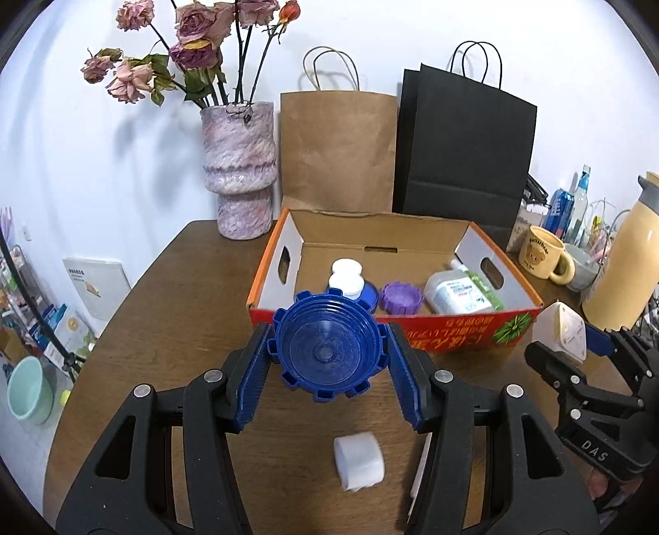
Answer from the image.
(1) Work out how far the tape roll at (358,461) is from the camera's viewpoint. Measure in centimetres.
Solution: Roughly 12.6 cm.
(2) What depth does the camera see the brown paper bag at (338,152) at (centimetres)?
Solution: Roughly 39.7 cm.
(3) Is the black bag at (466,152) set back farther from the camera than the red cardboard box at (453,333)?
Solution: yes
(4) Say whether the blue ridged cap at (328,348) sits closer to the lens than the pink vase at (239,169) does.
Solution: yes
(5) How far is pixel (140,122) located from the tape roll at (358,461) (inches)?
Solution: It's about 26.7 in.
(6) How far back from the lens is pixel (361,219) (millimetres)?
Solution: Looks like 399 mm.
